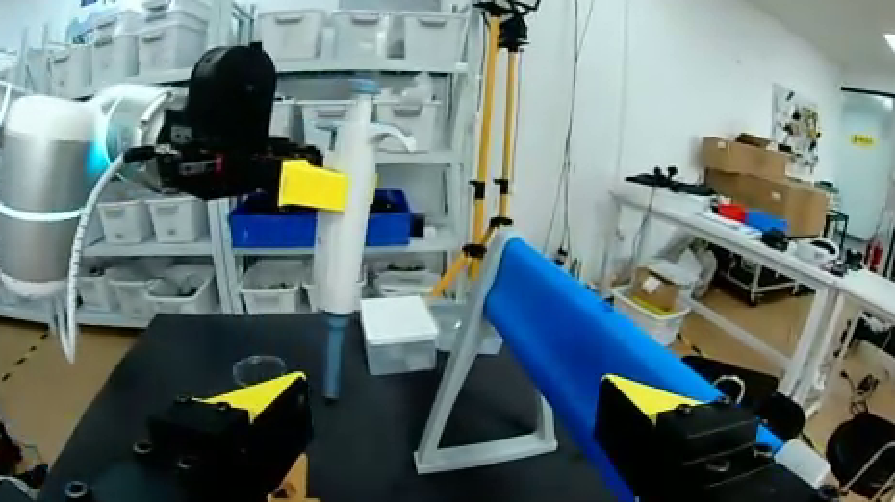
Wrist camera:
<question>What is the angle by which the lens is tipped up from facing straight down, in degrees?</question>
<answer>~71 deg</answer>
